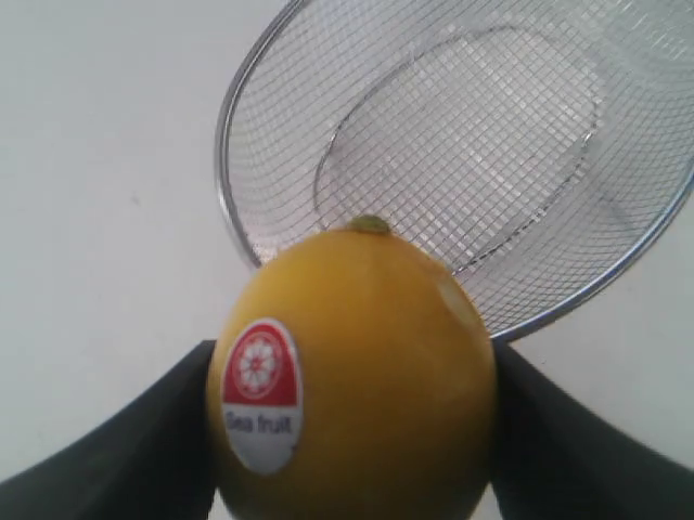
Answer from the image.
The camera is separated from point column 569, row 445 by 7.6 centimeters.
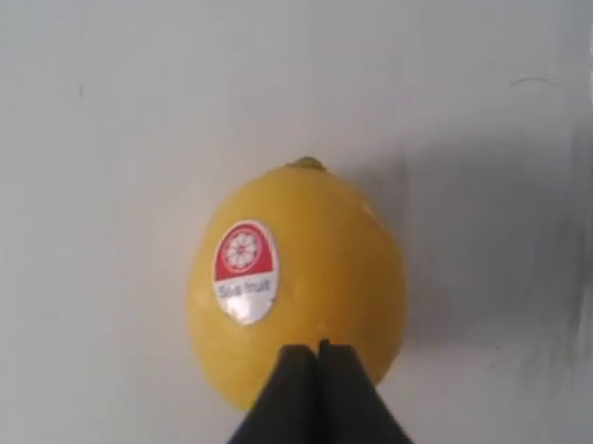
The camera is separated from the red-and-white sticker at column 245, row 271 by 15.1 centimeters.
